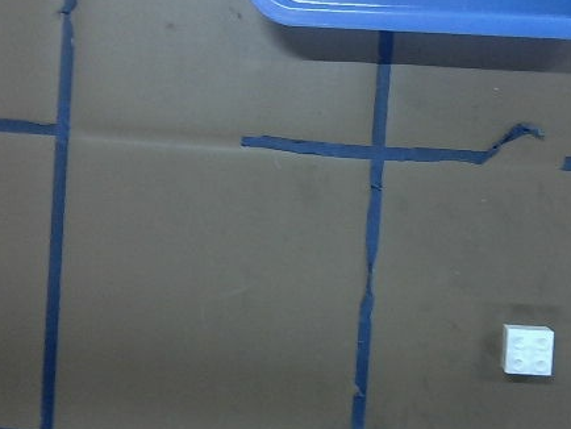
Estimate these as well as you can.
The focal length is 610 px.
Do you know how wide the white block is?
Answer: roughly 3.4 cm
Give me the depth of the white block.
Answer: 42.9 cm or so.
